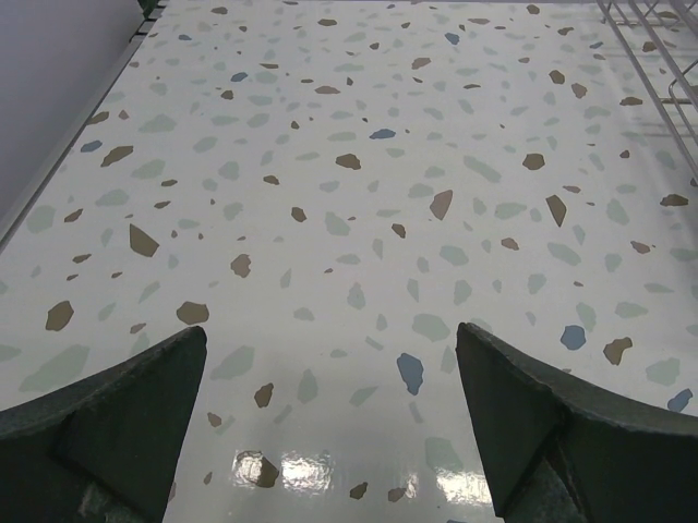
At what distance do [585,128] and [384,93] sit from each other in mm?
157

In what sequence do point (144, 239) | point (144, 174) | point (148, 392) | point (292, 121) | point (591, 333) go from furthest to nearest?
point (292, 121)
point (144, 174)
point (144, 239)
point (591, 333)
point (148, 392)

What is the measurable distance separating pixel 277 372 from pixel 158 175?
0.175 meters

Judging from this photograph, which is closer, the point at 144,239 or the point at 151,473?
the point at 151,473

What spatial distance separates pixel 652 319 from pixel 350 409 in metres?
0.169

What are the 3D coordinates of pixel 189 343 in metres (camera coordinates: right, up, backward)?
(-0.052, -0.025, -0.133)

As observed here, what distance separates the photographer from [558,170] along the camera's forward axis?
0.294m

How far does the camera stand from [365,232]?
266 mm

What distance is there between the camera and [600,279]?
0.243 m

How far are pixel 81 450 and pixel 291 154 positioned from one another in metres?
0.257

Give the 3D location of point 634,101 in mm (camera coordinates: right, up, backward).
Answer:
(222, 130, -336)

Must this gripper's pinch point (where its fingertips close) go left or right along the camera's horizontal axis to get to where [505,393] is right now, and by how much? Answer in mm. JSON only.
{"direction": "right", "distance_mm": 46}

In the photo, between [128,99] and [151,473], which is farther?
[128,99]

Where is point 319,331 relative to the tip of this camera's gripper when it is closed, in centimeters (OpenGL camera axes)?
(-1.2, -1.1, -8.0)

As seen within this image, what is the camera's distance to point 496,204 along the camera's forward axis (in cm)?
27.7

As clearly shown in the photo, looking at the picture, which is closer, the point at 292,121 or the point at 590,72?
the point at 292,121

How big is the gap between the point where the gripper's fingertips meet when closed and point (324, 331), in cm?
8.1

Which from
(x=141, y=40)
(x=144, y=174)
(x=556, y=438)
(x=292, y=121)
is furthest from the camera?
(x=141, y=40)

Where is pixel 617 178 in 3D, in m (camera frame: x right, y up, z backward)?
(0.179, 0.060, -0.288)

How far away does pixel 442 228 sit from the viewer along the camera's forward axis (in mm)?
266

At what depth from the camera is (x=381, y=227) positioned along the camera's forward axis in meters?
0.268

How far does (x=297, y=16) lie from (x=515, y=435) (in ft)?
1.466

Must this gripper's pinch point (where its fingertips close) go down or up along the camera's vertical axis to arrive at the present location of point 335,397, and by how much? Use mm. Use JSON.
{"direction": "down", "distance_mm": 40}

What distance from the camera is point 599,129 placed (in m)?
0.317

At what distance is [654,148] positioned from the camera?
30.4cm

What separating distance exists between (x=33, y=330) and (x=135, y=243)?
0.072 metres

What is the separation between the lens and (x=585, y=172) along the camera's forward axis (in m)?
0.292
